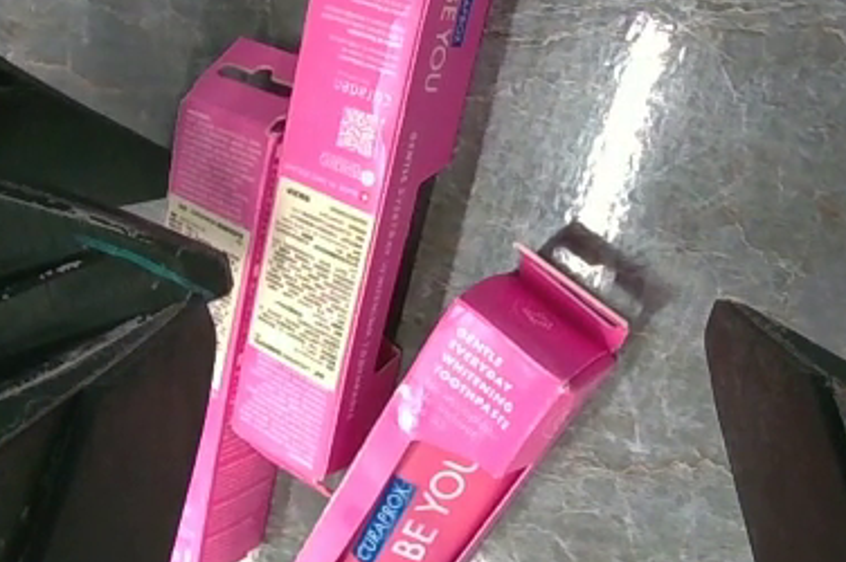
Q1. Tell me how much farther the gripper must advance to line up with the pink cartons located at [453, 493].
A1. 1.6 cm

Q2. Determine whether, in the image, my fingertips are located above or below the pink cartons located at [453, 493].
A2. above

